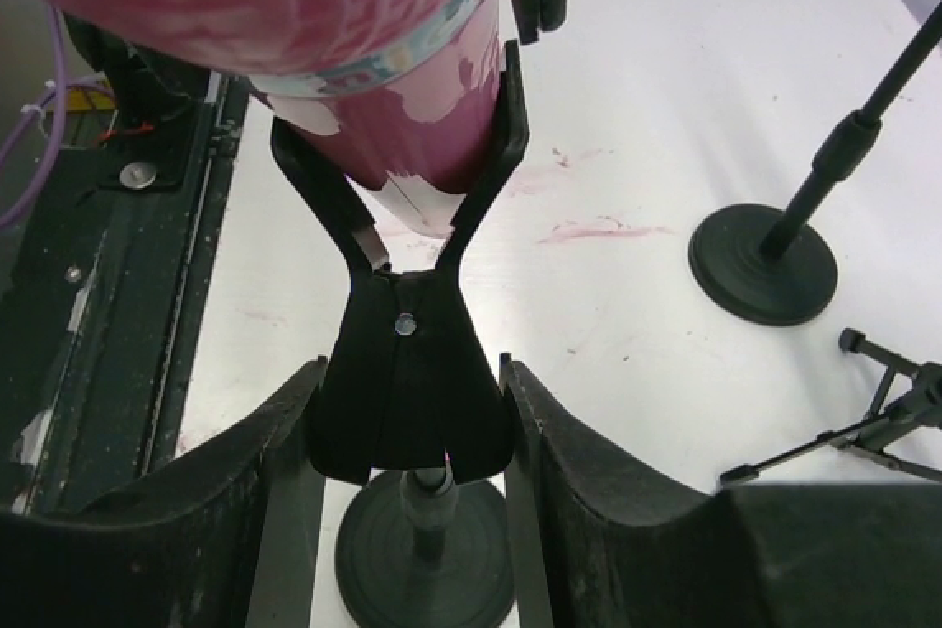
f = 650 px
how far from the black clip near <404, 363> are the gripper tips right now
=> My estimate: 0.8 in.
